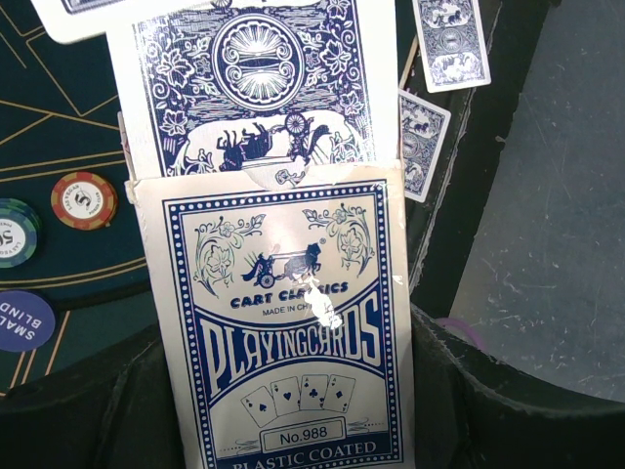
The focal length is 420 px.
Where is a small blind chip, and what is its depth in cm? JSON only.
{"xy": [16, 320], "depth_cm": 29.2}
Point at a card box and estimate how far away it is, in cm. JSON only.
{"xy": [287, 341], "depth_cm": 10.2}
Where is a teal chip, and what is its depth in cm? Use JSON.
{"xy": [4, 233], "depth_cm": 27.7}
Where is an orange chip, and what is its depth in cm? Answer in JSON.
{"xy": [83, 199], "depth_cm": 29.2}
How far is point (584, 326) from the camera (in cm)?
43.9
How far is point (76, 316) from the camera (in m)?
0.308
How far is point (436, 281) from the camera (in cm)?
38.7
